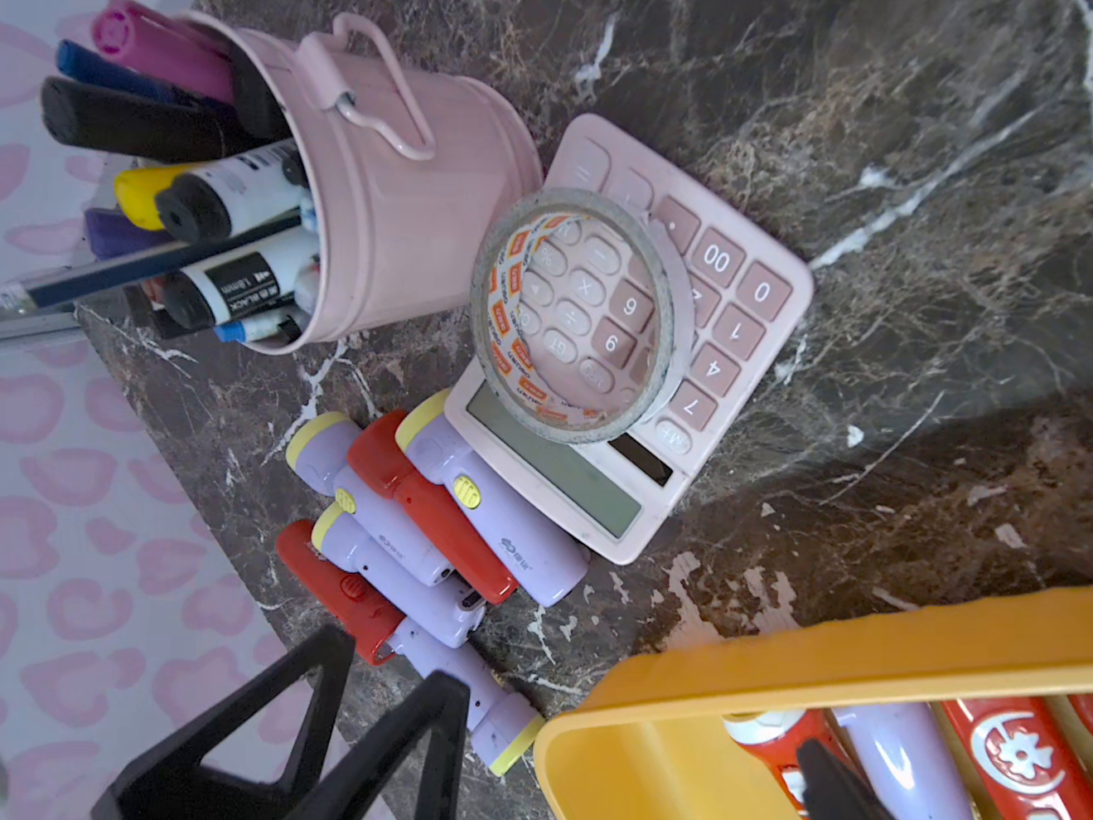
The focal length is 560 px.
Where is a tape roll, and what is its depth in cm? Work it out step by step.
Pixel: (568, 422)
Opposite edges: (471, 316), (692, 316)
Size in pixels = 692 - 471 = 221 px
Actual size ≈ 9.2 cm
Depth = focal length · actual size / size in pixels = 560 · 9.2 / 221 = 23.3 cm
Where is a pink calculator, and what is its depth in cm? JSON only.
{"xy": [606, 487], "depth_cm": 28.1}
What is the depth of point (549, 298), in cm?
24.0
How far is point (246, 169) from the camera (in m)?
0.191
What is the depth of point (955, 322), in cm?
20.8
